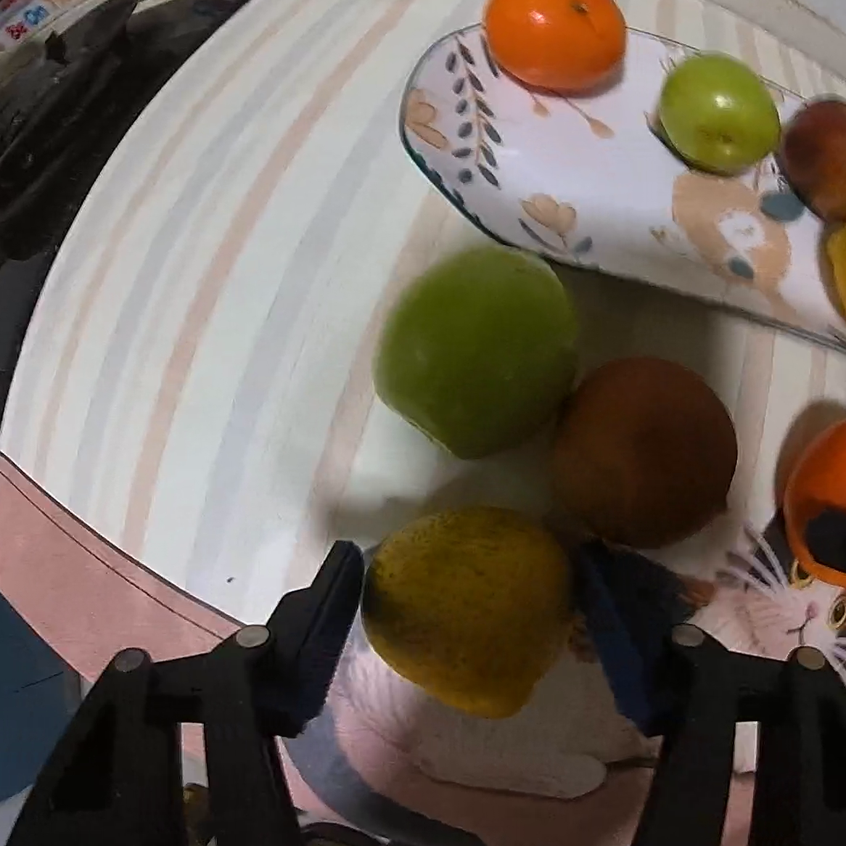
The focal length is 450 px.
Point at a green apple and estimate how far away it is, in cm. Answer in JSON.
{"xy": [477, 346], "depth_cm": 10.1}
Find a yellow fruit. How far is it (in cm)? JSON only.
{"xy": [469, 592], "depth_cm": 9.4}
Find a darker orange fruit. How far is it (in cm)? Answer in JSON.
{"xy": [844, 458], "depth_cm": 10.7}
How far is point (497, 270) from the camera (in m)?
0.107
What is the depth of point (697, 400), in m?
0.107
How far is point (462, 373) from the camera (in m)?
0.102
